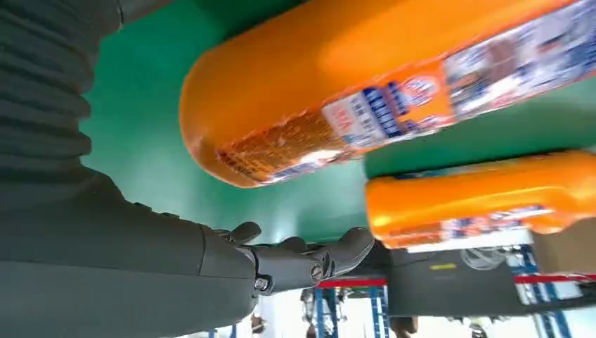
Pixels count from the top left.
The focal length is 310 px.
Q: Need the farther of the spot at [535, 239] and the spot at [581, 147] from the camera.
A: the spot at [535, 239]
Q: How far back from the lens is the spot at [540, 152]? No need to be exact.
A: 32 cm
Q: How far do you reckon the spot at [535, 239] is from the spot at [540, 152]? No need to be exact.
A: 50 cm
